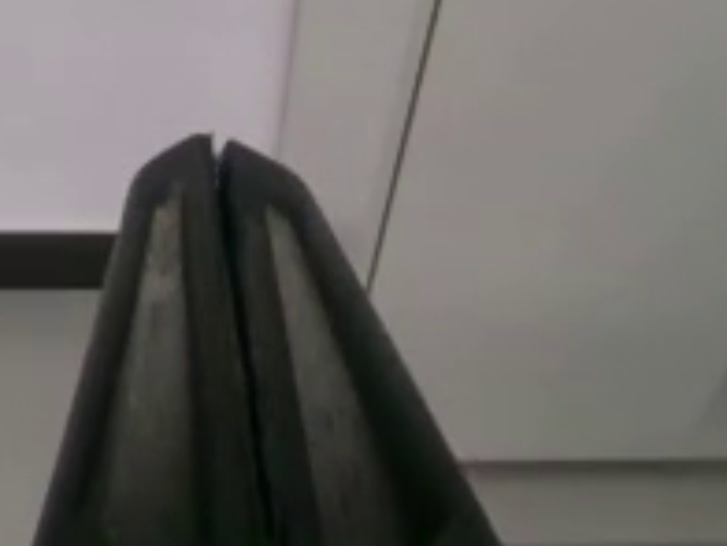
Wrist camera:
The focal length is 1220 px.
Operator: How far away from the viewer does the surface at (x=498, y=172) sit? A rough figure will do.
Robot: 67 centimeters.
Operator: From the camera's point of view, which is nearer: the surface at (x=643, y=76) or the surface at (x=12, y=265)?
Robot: The surface at (x=643, y=76).
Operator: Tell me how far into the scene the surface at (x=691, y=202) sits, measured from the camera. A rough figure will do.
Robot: 72 centimeters.
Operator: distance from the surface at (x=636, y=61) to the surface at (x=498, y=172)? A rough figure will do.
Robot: 9 centimeters.
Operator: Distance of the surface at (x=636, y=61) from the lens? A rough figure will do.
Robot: 62 centimeters.
